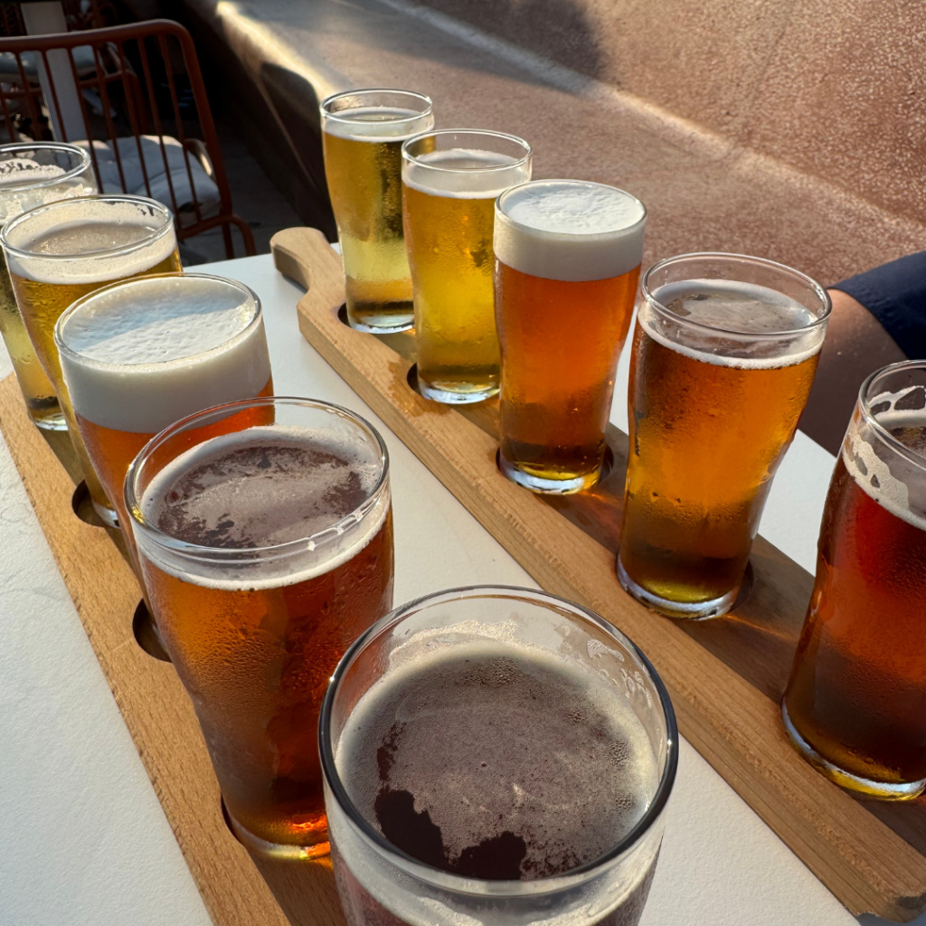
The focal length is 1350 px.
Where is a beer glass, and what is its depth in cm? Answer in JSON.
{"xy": [266, 590], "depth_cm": 29.1}
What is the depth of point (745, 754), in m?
0.365
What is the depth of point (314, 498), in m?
0.319
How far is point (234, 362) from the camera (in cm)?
36.7
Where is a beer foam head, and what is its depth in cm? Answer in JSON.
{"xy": [496, 757], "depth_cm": 27.4}
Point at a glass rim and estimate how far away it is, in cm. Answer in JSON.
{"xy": [496, 884], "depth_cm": 22.8}
